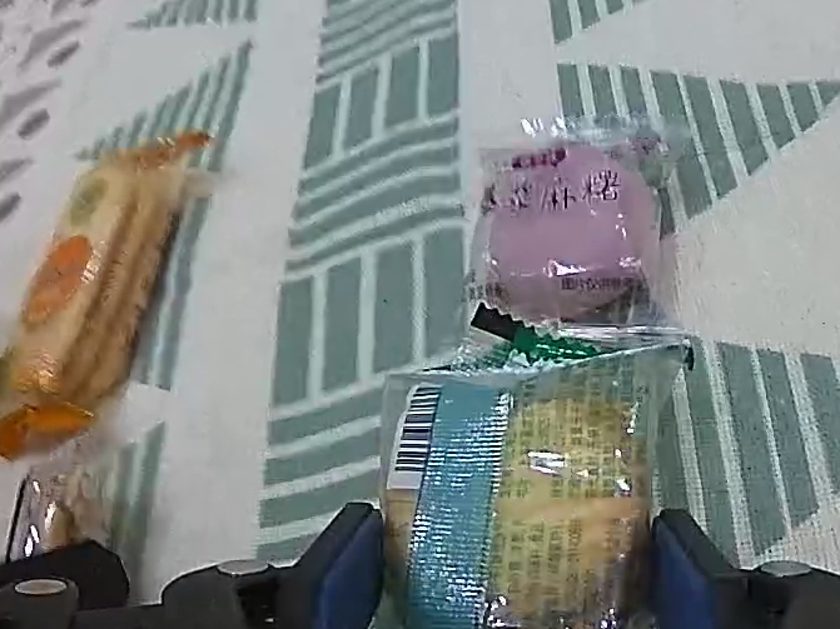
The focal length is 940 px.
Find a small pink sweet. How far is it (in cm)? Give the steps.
Position in the image: (570, 219)
Edge pixels: (482, 231), (656, 231)
Size in pixels = 656 − 482 = 174 px
True size ≈ 3.8 cm
Distance = focal length × true size / size in pixels = 940 × 3.8 / 174 = 20.5 cm
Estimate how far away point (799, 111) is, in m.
0.220
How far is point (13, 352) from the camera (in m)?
0.239
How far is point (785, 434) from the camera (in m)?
0.176
